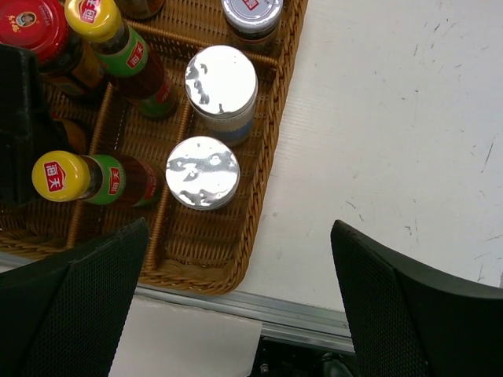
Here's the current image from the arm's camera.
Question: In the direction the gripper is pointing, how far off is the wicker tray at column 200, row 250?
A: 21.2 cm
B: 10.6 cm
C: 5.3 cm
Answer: B

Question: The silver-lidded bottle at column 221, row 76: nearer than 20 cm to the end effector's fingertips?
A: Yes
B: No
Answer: A

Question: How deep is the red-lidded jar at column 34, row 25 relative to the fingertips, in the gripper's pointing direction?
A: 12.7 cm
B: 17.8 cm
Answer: B

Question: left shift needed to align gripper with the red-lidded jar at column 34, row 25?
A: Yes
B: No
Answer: A

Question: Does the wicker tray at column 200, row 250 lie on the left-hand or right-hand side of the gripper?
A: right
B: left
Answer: B

